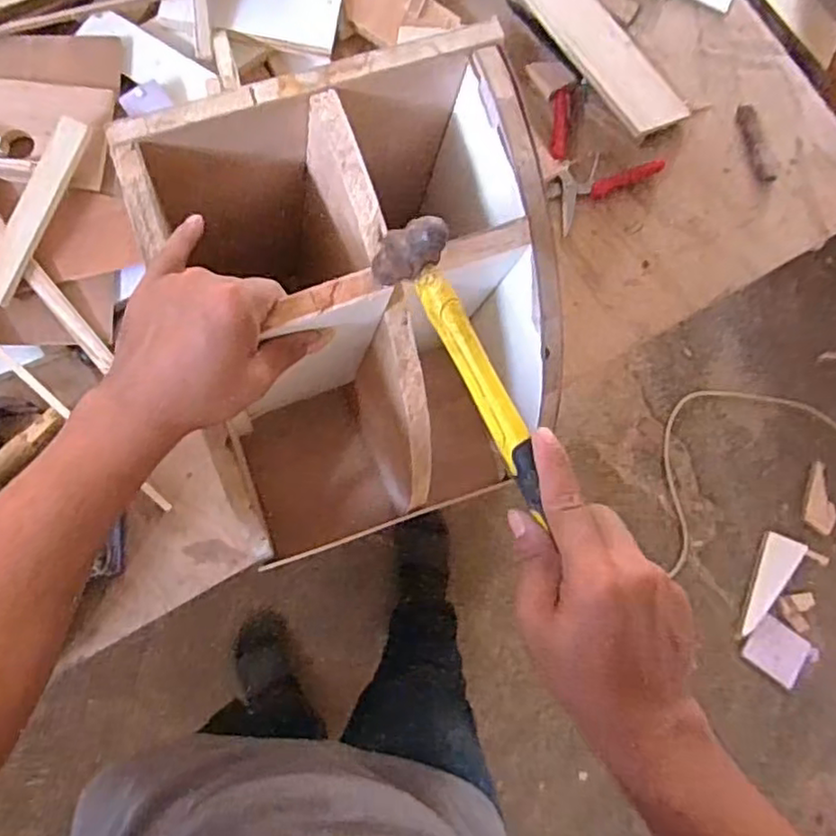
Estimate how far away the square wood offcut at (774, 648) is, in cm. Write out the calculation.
Endpoints: (751, 632), (804, 671)
Physical size ≈ 14.3 cm
Apparent size = √((804 - 751)² + (671 - 632)²) = 66 px
Focal length ≈ 670 px
Distance from the camera = focal length · physical size / apparent size = 670 · 14.3 / 66 = 145.2 cm
